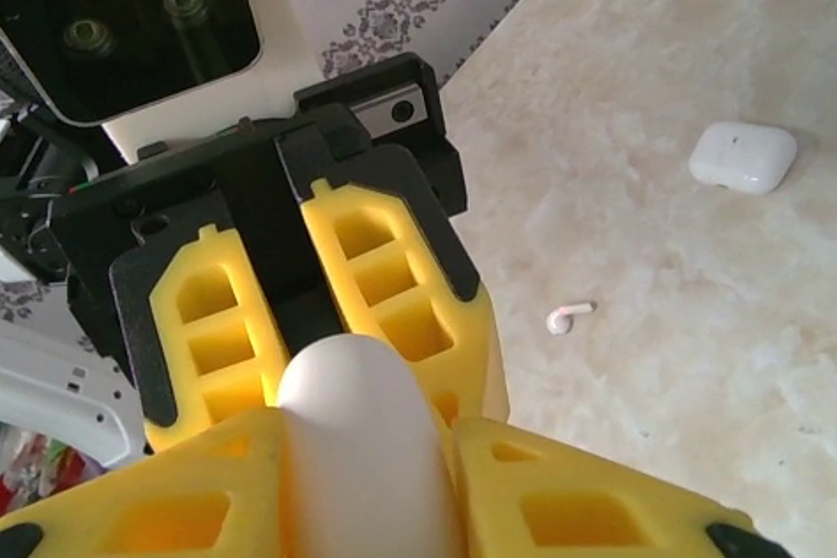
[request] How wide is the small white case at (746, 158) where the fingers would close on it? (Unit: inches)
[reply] 2.2 inches wide.
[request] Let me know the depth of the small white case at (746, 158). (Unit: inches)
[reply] I'd estimate 16.6 inches.
